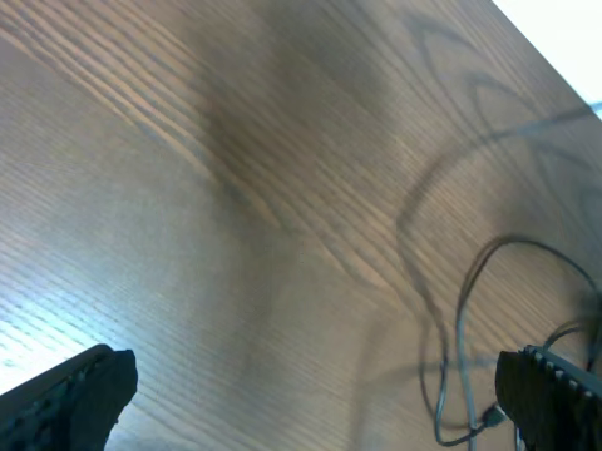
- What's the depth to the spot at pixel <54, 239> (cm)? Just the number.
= 30
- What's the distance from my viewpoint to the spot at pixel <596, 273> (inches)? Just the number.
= 19
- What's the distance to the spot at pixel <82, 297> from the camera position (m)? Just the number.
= 0.30
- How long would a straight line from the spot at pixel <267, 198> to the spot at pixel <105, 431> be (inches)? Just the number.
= 11
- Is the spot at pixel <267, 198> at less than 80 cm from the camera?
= Yes.
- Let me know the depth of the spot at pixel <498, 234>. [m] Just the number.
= 0.44
